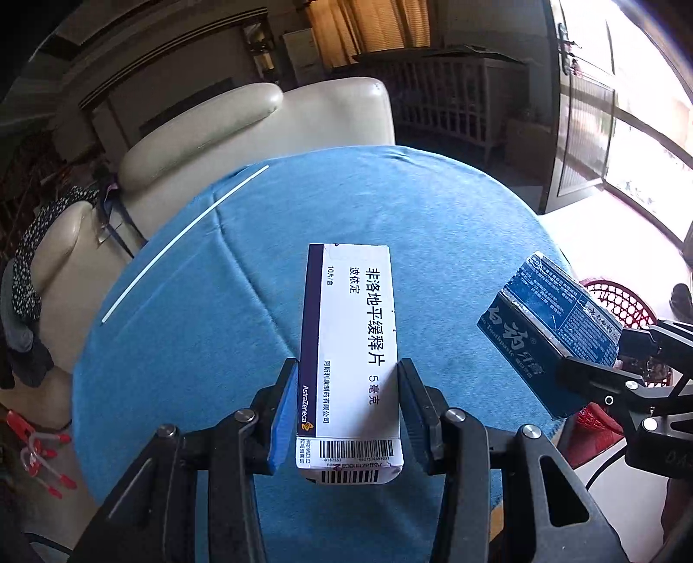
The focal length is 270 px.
viewer distance to the thin white stick at (265, 166) (inches) ... 24.9
the cardboard box at (347, 432) width estimate (inches) ... 1.7
shallower of the blue cloth at (205, 331) and the cardboard box at (347, 432) ... cardboard box
